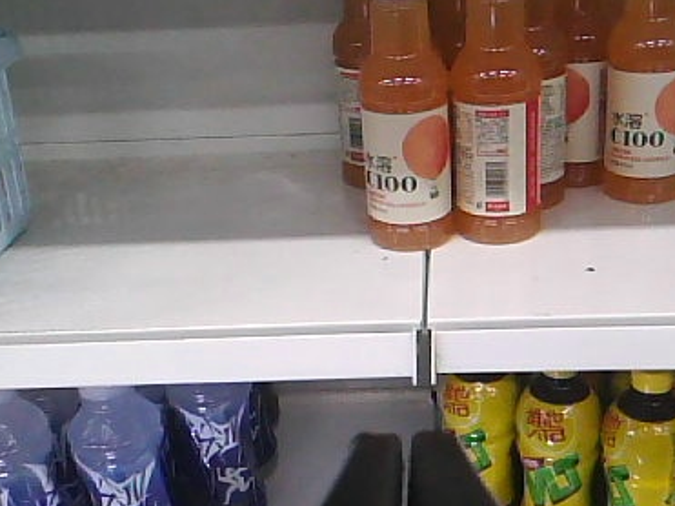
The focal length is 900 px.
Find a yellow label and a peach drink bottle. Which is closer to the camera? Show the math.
Yellow label: at (555, 434), depth ≈ 69.5 cm
Peach drink bottle: at (493, 70), depth ≈ 60.5 cm
Depths: 60.5 < 69.5
Answer: peach drink bottle
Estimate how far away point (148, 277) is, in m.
0.639
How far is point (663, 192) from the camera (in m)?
0.701
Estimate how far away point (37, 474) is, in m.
0.710
